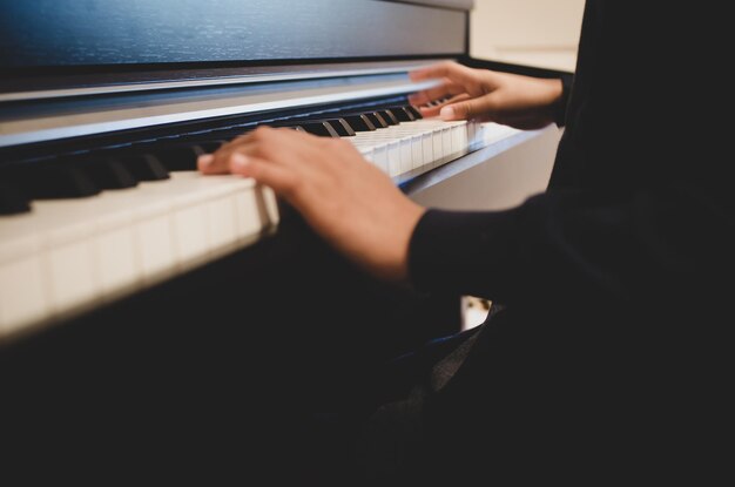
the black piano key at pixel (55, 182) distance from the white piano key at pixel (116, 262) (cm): 5.9
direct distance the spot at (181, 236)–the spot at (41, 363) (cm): 8.4
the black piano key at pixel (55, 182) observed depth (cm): 43.5
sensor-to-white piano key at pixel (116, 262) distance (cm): 40.4
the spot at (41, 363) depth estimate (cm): 38.4
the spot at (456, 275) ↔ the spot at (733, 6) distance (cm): 18.3
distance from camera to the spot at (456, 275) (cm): 46.6
